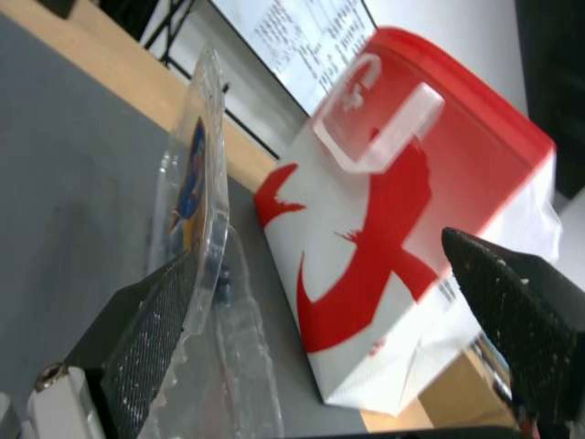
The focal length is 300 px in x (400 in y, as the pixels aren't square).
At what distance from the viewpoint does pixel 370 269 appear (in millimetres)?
316

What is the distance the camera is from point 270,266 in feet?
1.378

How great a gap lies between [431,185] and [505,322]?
0.739ft

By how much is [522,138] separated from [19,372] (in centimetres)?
37.0

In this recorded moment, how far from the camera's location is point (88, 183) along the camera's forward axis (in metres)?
0.261

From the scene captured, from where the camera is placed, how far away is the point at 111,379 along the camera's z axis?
6.8cm

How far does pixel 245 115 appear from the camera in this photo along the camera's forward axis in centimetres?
298.7

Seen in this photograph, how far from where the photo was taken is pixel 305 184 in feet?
1.328

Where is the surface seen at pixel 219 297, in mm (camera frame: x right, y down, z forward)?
(-71, 56, 295)

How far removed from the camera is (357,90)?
0.381 meters

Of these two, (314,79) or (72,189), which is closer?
(72,189)

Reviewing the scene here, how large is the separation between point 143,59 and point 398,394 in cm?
61.2

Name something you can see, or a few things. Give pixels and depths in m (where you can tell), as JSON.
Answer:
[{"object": "container", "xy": [365, 244], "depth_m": 0.324}, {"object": "hinge", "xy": [205, 183]}]

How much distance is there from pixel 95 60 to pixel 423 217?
456 mm

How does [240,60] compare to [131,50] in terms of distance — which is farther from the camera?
[240,60]

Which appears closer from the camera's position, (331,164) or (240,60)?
(331,164)

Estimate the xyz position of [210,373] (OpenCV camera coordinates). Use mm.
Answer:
(-64, 90, 236)

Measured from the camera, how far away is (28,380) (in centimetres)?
15.0
